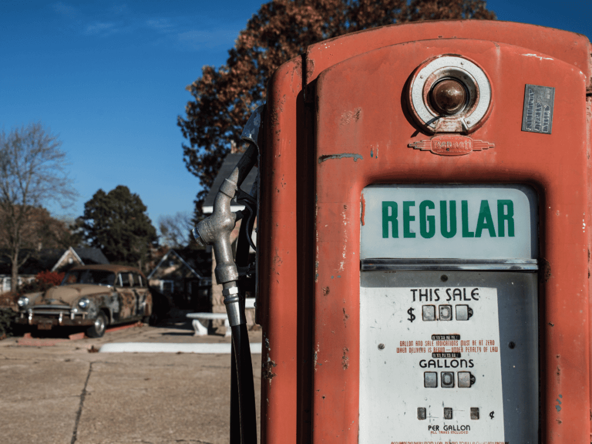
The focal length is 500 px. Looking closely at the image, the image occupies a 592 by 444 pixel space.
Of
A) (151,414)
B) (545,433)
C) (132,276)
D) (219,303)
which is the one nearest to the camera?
(545,433)

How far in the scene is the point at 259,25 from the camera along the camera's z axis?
55.3 ft

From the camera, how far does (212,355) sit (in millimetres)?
7383

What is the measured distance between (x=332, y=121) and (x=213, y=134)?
16518 mm

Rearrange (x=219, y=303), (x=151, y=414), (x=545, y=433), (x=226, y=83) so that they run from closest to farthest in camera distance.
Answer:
(x=545, y=433) < (x=151, y=414) < (x=219, y=303) < (x=226, y=83)

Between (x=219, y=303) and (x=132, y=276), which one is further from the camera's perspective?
(x=132, y=276)

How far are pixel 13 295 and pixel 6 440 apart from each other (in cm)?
1525

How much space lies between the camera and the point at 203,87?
663 inches

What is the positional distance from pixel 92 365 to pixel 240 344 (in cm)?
561

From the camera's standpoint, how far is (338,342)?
1528 millimetres

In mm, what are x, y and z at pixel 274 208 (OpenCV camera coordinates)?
(-68, -44, 1609)

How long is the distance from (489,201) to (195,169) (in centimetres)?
1721

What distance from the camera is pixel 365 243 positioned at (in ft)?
5.21

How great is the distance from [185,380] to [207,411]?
1.30 meters

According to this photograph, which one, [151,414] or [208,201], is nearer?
[151,414]

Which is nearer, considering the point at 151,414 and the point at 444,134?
the point at 444,134

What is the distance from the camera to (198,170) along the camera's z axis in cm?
1811

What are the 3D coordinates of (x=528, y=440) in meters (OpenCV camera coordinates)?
(0.72, 0.68, 1.56)

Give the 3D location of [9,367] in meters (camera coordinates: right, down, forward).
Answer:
(-3.63, 1.85, 6.36)

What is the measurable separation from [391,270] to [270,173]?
497 millimetres

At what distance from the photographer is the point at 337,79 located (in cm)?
157

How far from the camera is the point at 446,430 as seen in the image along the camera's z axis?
1570mm

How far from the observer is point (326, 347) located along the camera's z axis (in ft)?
5.02
